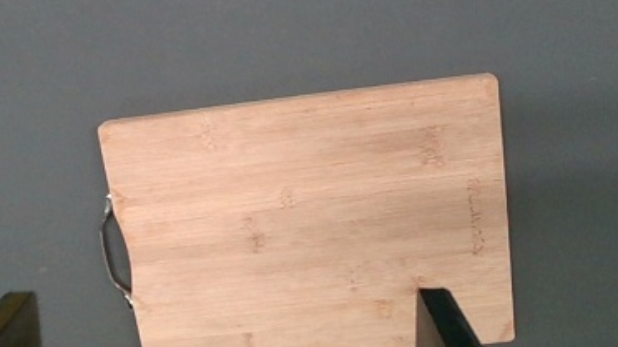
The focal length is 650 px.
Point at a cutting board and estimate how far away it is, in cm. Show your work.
Pixel: (286, 223)
Endpoints: (127, 248), (505, 206)
Apparent span = √((505 − 127)² + (248 − 206)²) = 380 px
True span ≈ 32.3 cm
Depth = focal length × true span ÷ apparent span = 650 × 32.3 ÷ 380 = 55.2 cm
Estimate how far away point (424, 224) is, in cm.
53.9
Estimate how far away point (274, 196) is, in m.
0.540
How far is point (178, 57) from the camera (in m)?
0.534
